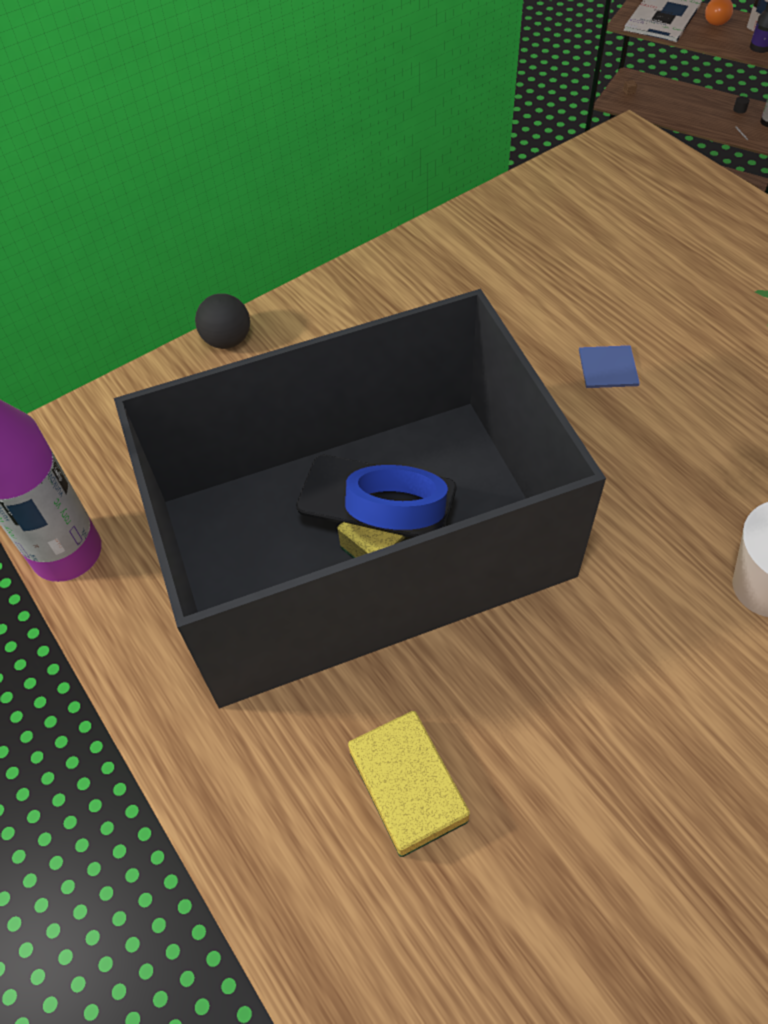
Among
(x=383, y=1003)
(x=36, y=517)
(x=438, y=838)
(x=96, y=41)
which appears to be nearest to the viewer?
(x=383, y=1003)

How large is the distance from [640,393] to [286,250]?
72.2 centimetres

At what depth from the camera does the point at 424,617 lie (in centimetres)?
84.4

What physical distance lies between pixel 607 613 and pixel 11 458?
1.890 feet

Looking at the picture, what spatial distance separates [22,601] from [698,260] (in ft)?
4.85

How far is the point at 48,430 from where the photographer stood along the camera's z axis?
104.0 centimetres

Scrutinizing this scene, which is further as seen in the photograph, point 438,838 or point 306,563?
point 306,563

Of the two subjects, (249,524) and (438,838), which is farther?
(249,524)

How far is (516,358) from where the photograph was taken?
0.85 meters

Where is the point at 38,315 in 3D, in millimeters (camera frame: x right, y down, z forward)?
(-505, -287, 1291)

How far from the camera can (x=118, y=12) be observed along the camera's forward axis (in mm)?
1073

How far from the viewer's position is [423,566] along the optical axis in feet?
2.51

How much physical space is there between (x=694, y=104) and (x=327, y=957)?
7.988ft

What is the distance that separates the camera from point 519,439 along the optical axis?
36.01 inches

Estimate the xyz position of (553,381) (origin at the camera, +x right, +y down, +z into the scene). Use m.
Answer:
(0.202, -0.155, 1.052)

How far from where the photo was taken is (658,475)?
0.97 metres

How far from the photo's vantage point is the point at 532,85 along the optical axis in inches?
114.22
